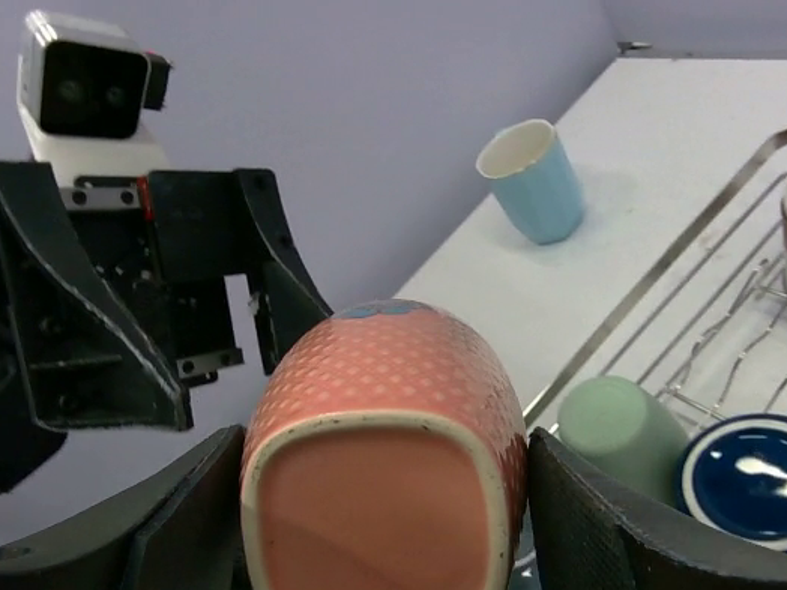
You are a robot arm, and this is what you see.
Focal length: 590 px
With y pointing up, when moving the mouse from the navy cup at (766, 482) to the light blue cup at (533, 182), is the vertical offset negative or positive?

Positive

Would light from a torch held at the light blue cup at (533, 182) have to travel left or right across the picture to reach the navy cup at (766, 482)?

Right

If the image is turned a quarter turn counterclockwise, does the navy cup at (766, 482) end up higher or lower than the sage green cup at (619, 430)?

Higher

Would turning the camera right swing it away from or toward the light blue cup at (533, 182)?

Toward

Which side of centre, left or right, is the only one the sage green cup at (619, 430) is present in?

Right

